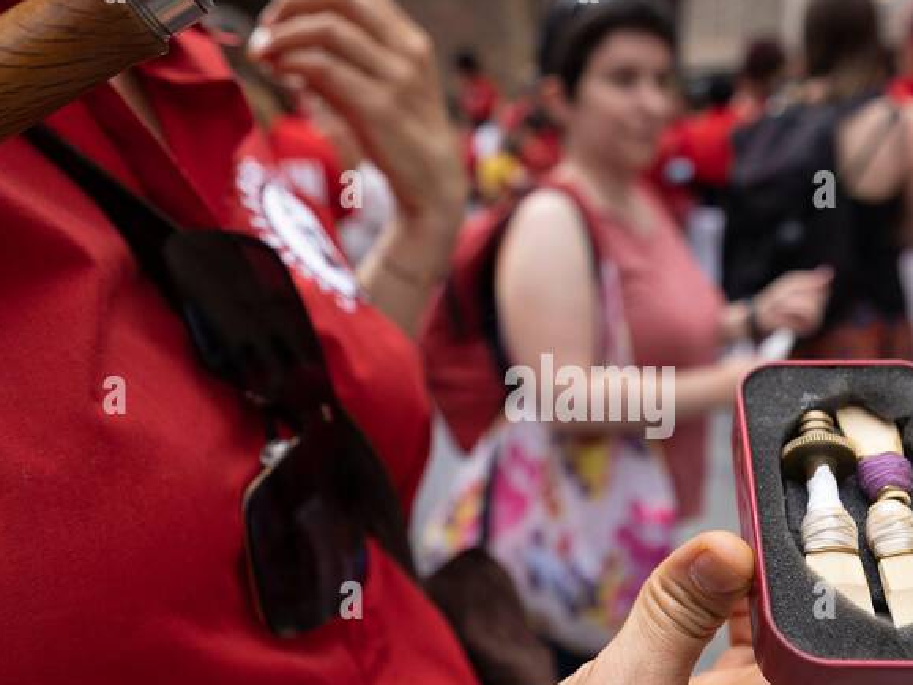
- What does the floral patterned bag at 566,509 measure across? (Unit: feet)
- 1.1ft
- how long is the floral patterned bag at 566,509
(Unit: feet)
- 1.8ft
